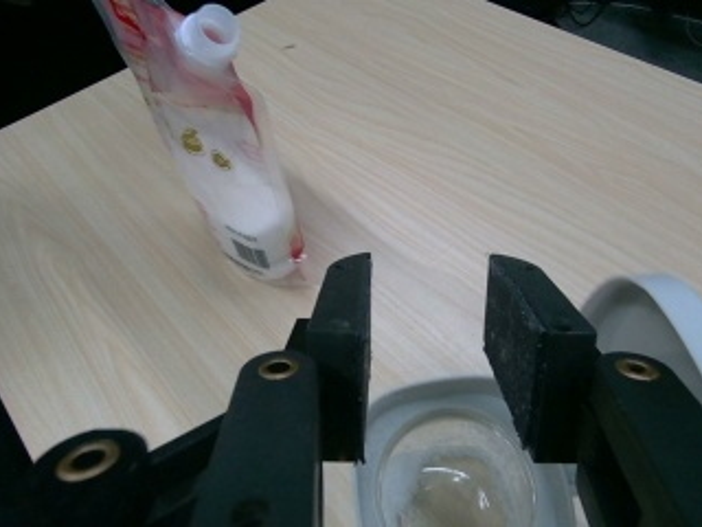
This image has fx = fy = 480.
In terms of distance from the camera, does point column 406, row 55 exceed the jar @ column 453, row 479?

yes

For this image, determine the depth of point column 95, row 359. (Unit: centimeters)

That's 33.0 centimeters.

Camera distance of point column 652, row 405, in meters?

Maybe 0.060 meters.

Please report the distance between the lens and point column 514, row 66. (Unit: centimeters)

About 46.5 centimeters from the camera.

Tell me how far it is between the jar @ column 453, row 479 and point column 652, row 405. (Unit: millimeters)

Roughly 221 millimeters.

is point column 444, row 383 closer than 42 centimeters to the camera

yes

